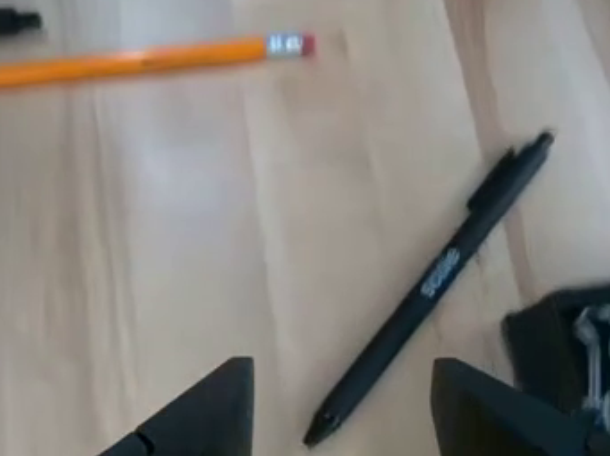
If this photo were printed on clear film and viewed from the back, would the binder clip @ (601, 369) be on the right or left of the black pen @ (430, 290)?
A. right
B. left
B
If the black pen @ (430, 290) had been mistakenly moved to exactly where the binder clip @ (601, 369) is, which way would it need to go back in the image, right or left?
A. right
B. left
B
